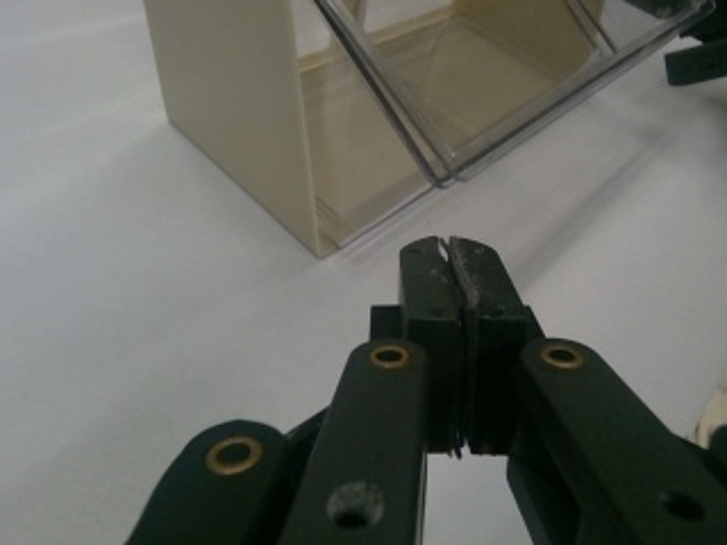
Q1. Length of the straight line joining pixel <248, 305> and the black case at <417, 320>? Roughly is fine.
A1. can't see any black case

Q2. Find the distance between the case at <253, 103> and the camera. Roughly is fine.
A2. 20 cm

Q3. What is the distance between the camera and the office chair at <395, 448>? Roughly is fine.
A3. no office chair visible

